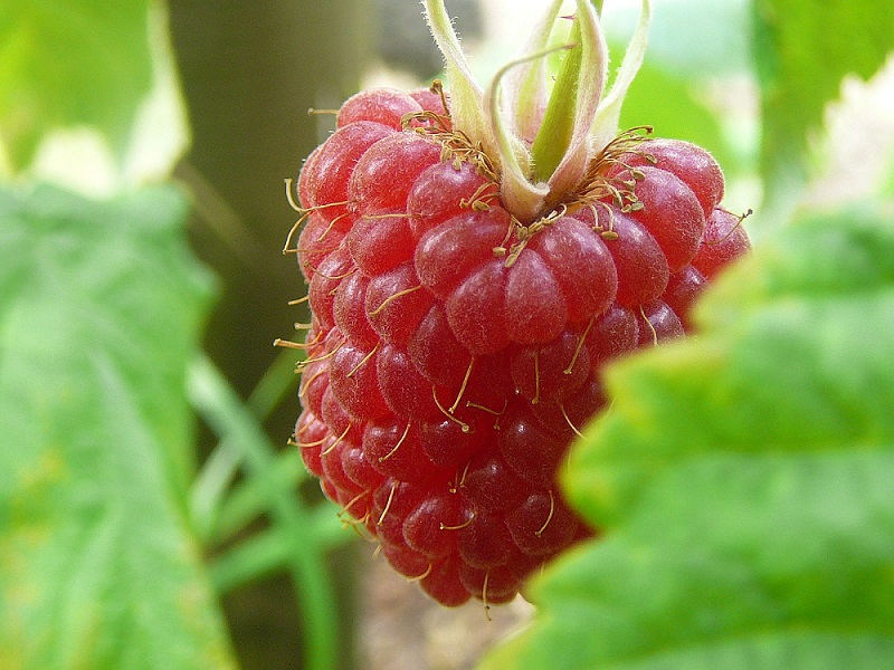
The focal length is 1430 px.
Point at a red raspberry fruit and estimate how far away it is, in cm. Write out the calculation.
Pixel: (482, 329)
Edges: (383, 553), (620, 137)
Size in pixels = √((620 − 383)² + (553 − 137)²) = 479 px
Real size ≈ 2.3 cm
Distance from the camera = focal length × real size / size in pixels = 1430 × 2.3 / 479 = 6.9 cm
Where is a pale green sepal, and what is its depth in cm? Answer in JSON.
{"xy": [513, 154], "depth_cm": 6.7}
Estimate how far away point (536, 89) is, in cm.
7.4
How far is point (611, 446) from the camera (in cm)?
4.9
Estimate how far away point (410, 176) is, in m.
0.069
